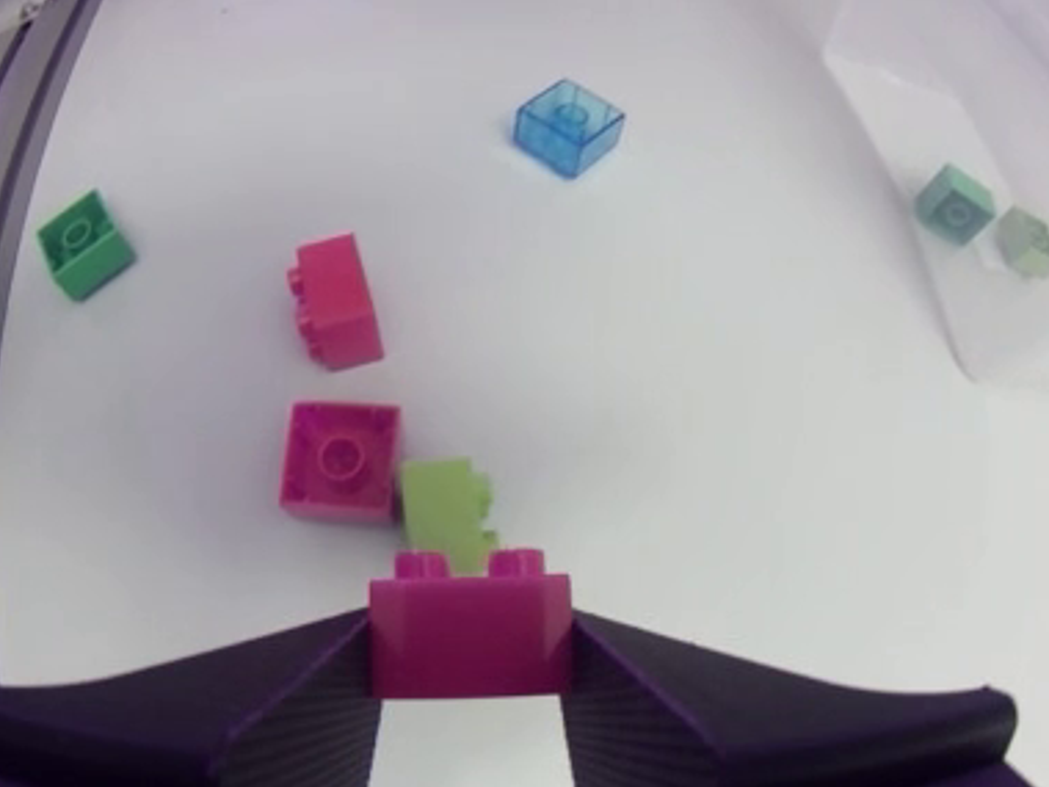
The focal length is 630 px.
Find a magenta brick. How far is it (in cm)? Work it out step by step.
Position in the image: (470, 636)
Edges: (371, 624), (570, 624)
Size in the image = 570 − 371 = 199 px
Actual size ≈ 3.0 cm
Distance from the camera = focal length × actual size / size in the image = 630 × 3.0 / 199 = 9.5 cm
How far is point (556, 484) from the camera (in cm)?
19.7
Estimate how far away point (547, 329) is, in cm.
21.4
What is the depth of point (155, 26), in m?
0.269
